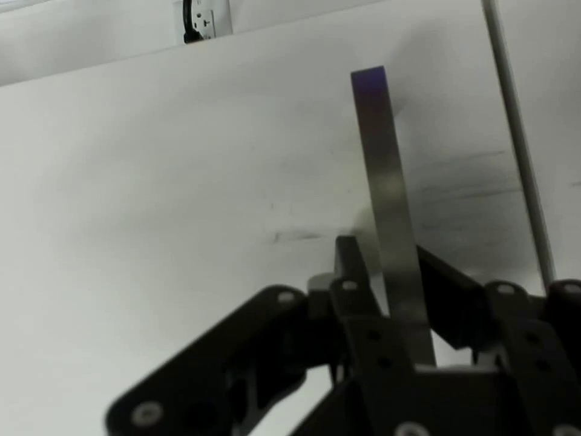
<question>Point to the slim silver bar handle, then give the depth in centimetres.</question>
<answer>(382, 146), 15.2 centimetres</answer>
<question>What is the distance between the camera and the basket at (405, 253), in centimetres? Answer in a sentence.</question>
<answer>The camera can't see the basket from here.</answer>
